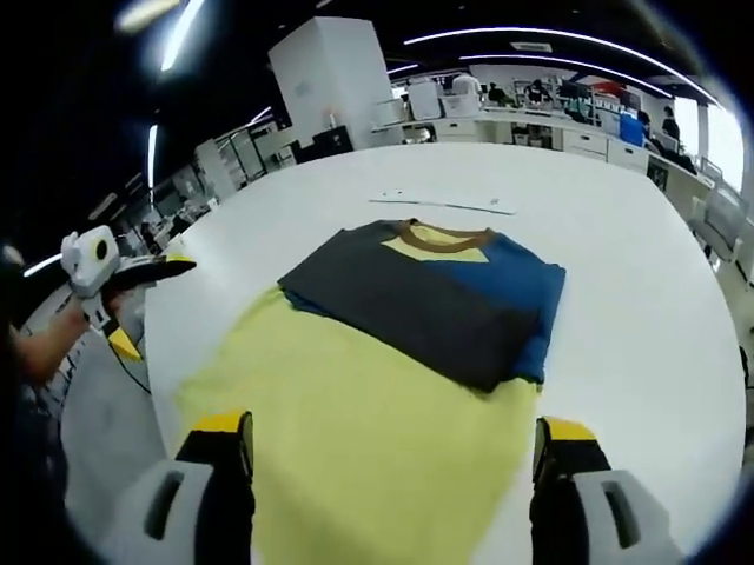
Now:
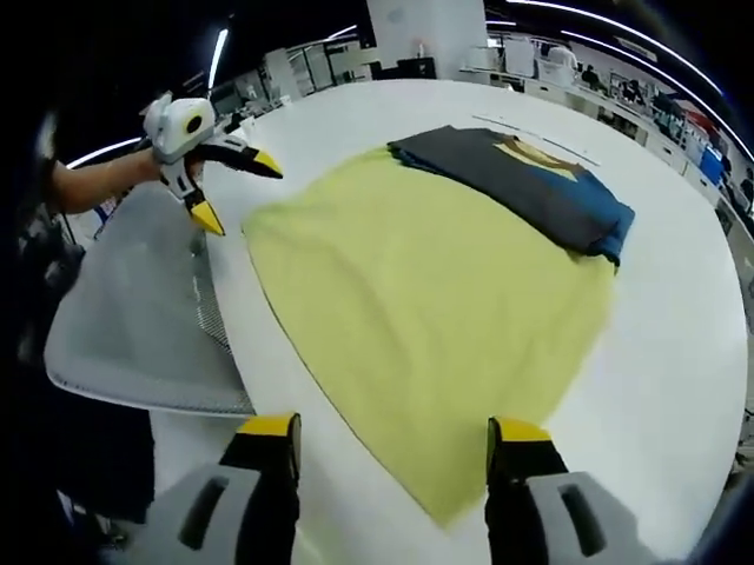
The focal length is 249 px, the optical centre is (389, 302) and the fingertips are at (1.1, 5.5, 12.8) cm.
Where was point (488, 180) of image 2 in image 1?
[373, 314]
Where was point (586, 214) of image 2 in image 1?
[497, 316]
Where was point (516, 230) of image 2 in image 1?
[412, 377]
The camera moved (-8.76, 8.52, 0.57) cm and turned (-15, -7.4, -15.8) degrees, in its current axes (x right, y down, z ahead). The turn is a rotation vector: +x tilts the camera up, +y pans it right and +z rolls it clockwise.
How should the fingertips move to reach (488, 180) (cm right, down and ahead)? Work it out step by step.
Same point in image 1: (373, 314)
Lens distortion: too large to triangulate
Depth ≈ 24.5 cm
Right of the camera ≈ 11.3 cm
Down from the camera ≈ -14.1 cm
Offset = (right, down, depth) - fingertips = (11.3, -14.1, 24.5) - (1.1, 5.5, 12.8) = (10.2, -19.6, 11.7) cm
Between the fingers? no
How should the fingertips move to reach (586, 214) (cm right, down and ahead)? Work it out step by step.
Same point in image 1: (497, 316)
Lens distortion: too large to triangulate
Depth ≈ 19.6 cm
Right of the camera ≈ 21.4 cm
Down from the camera ≈ -9.6 cm
Offset = (right, down, depth) - fingertips = (21.4, -9.6, 19.6) - (1.1, 5.5, 12.8) = (20.3, -15.1, 6.8) cm
Between the fingers? no
